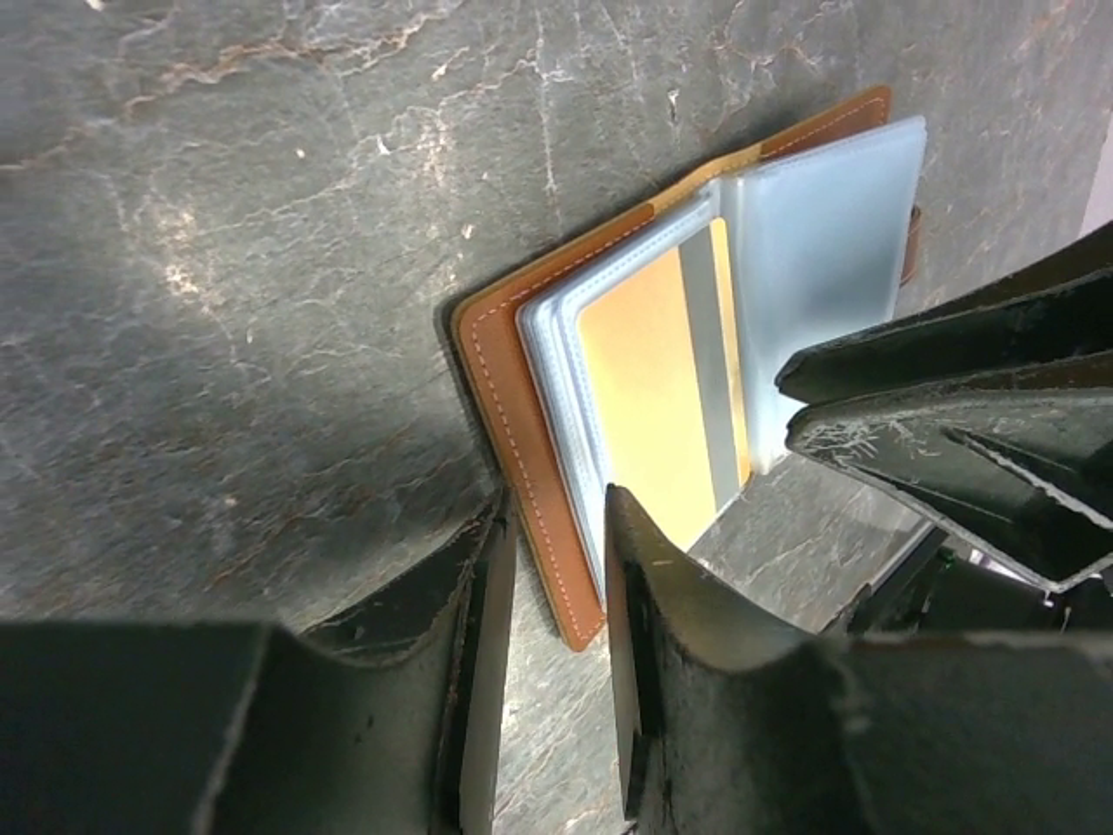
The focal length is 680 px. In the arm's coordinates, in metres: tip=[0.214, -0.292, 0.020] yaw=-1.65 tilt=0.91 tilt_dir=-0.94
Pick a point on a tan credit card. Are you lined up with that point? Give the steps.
Tan credit card: pixel (658, 338)
Where the gripper would land if lowered vertically: (535, 499)
Gap right in the picture ~ 0.032 m
Gap up in the picture ~ 0.034 m
Picture right, in the arm's axes = (cos(yaw), sin(yaw)) = (cos(-1.65), sin(-1.65)) = (-0.079, -0.997)
Picture up, in the arm's axes = (-sin(yaw), cos(yaw)) = (0.997, -0.079)
Move = gap right * picture right + gap up * picture up = 0.032 * (-0.079, -0.997) + 0.034 * (0.997, -0.079) = (0.031, -0.035) m
Goal = tip + move = (0.214, -0.292) + (0.031, -0.035) = (0.245, -0.327) m
Distance to move = sqrt(0.031**2 + (-0.035)**2) = 0.047 m
Lined up (within 0.02 m)? 0.047 >= 0.02, so no
